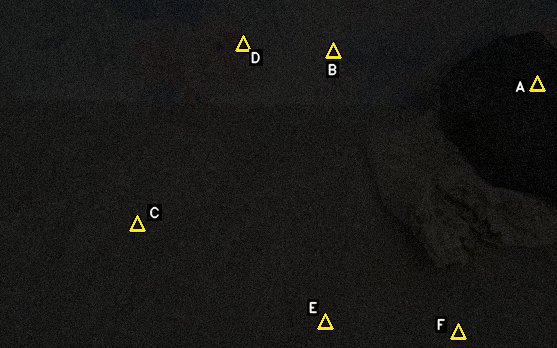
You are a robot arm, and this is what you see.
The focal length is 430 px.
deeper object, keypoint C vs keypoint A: Keypoint A.
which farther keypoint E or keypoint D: Keypoint D.
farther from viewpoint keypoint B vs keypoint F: Keypoint B.
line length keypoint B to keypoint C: 0.340 m.
